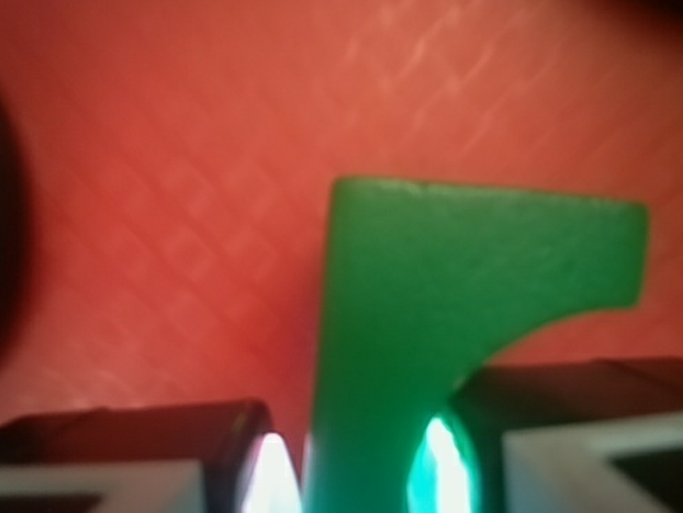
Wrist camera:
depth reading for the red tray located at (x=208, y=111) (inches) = 3.1
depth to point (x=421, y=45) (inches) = 3.1
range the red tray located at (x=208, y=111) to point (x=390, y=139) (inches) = 1.2
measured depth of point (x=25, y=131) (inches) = 3.2
